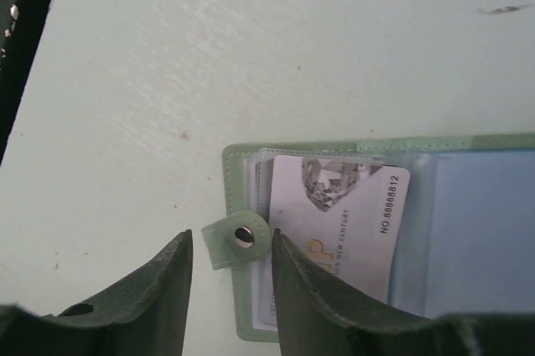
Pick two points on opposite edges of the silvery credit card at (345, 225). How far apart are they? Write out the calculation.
Physical size ≈ 5.5 cm
Edges: (269, 212), (397, 235)
Size in the image = sqrt((397 - 269)^2 + (235 - 212)^2) = 130 px
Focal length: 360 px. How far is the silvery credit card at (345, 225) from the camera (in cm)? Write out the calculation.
Distance from the camera = focal length * physical size / size in the image = 360 * 5.5 / 130 = 15.2 cm
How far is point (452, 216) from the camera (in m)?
0.151
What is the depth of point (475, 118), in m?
0.138
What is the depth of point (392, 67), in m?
0.141
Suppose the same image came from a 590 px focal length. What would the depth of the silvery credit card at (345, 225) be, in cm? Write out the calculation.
Distance from the camera = focal length * physical size / size in the image = 590 * 5.5 / 130 = 25.0 cm
